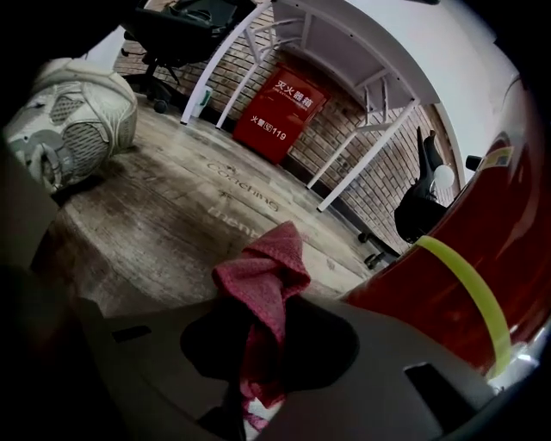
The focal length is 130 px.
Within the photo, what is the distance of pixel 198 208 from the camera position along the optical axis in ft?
0.541

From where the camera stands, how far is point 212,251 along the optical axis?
13.5 cm

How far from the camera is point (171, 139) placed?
0.854 ft

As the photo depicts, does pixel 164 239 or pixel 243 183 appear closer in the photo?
pixel 164 239

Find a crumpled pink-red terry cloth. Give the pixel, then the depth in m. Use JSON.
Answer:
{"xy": [263, 285], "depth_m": 0.088}

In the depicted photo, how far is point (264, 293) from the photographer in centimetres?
8.4

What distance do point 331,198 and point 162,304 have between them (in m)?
0.620

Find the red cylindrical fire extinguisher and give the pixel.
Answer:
(482, 259)

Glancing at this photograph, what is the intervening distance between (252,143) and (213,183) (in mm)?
587

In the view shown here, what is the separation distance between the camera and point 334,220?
26.62 inches

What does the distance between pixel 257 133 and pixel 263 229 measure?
0.672m

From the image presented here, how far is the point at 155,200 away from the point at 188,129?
464 millimetres

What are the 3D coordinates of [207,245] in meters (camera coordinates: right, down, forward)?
(-0.074, 0.023, 0.136)

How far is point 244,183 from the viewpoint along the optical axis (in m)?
0.310

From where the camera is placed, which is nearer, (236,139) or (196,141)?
(196,141)

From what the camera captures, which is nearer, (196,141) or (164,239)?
(164,239)

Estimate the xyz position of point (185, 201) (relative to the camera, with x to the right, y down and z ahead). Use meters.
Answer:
(-0.121, -0.032, 0.159)

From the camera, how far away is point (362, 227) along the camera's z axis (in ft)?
3.716

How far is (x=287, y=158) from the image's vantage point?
34.39 inches
